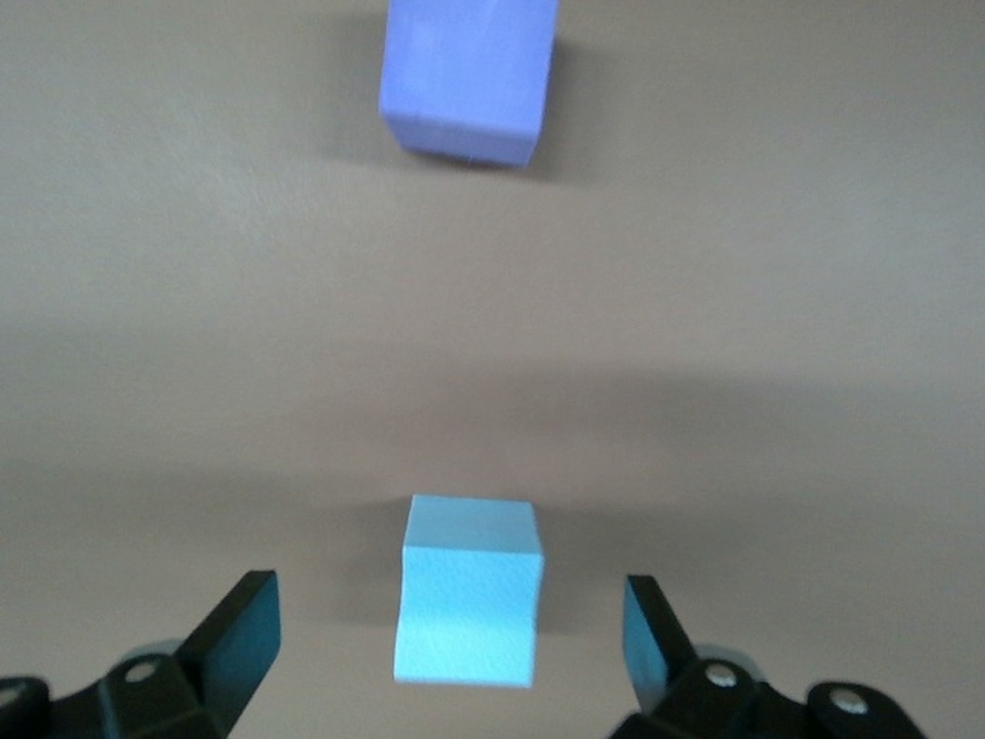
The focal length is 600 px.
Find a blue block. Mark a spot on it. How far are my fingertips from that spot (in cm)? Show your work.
Where the fingertips would meet: pixel (457, 588), depth ≈ 16.4 cm
Blue block: pixel (473, 558), depth ≈ 24.6 cm
Ahead = object depth - fingertip depth = 24.6 - 16.4 = 8.2 cm
Right of the fingertips ≈ 0.1 cm
Down from the fingertips ≈ 1.7 cm
Straight-line distance = √(ahead² + right² + down²) = √(8.2² + 0.1² + 1.7²) = 8.4 cm
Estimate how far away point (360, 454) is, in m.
0.296
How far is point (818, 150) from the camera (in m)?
0.284
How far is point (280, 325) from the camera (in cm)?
28.4
